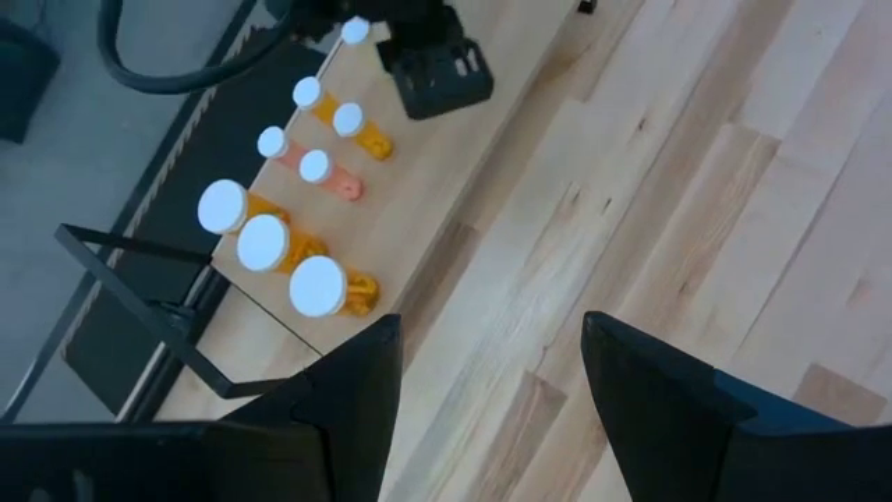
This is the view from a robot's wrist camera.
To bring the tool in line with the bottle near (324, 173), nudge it left.
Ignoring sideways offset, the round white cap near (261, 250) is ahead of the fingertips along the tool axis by 23.6 cm.
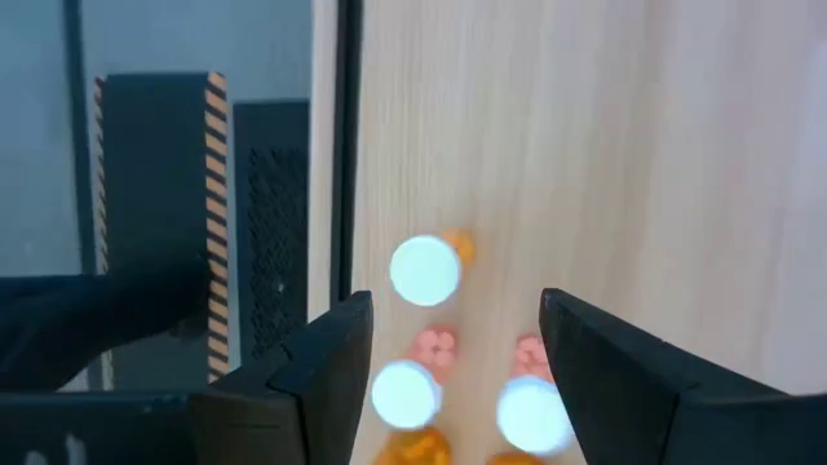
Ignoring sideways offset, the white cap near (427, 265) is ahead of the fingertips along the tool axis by 5.0 cm.
